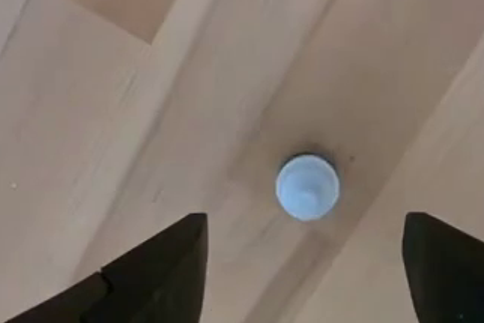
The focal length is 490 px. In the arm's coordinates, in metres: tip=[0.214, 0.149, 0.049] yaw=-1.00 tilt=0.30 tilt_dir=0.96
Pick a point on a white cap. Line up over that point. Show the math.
White cap: pixel (307, 185)
Where the gripper would land: (313, 208)
Error right in the image ≈ -0.002 m
Error up in the image ≈ 0.007 m
Image right, in the arm's axes = (cos(yaw), sin(yaw)) = (cos(-1.00), sin(-1.00)) = (0.540, -0.841)
Image up, in the arm's axes = (-sin(yaw), cos(yaw)) = (0.841, 0.540)
Move = error right × image right + error up × image up = -0.002 × (0.540, -0.841) + 0.007 × (0.841, 0.540) = (0.005, 0.005) m
New position = tip + move = (0.214, 0.149) + (0.005, 0.005) = (0.219, 0.154) m
Distance to move = √(0.005² + 0.005²) = 0.007 m
Already lined up (within 0.02 m)? 0.007 < 0.02, so yes
